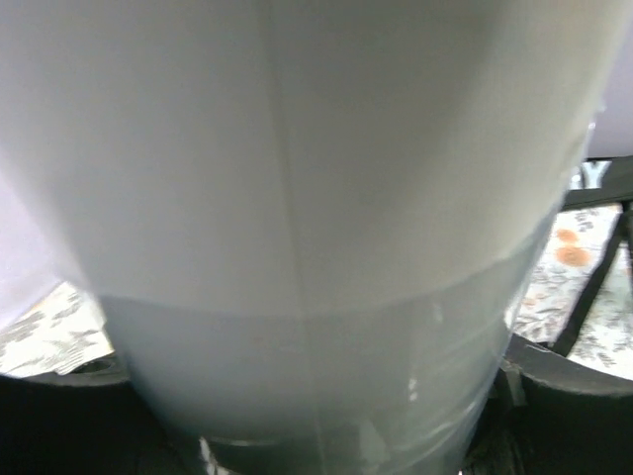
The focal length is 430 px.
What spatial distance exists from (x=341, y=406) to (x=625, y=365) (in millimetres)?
454

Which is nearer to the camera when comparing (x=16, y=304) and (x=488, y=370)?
(x=488, y=370)

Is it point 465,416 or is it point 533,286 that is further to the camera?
point 533,286

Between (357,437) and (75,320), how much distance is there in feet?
1.89

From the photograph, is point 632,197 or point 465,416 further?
point 632,197

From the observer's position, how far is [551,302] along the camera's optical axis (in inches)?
18.19

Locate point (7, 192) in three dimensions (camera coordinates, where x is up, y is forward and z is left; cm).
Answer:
(5.6, 55.7, 38.1)

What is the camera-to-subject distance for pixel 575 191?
1.935ft

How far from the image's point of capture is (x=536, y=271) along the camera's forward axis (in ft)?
1.65

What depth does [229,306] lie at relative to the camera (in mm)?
55

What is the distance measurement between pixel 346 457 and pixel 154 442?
3.3 cm

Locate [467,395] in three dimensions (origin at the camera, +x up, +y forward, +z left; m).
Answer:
(-0.028, 0.074, -0.027)

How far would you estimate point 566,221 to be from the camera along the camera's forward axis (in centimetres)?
56.5

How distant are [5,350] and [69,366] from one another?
97 mm

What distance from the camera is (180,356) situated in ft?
0.21

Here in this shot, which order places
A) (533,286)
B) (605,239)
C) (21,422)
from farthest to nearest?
(605,239)
(533,286)
(21,422)

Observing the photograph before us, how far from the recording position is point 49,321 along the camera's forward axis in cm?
55.6

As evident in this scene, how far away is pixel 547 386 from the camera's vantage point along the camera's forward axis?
6.2cm

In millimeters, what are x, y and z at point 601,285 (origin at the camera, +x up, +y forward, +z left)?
(-56, 468, -335)

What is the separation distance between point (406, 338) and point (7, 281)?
654 millimetres

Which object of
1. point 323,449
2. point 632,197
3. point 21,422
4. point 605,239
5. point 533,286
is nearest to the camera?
point 21,422

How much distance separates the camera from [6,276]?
56.9 cm

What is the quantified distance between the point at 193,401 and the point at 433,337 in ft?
0.13
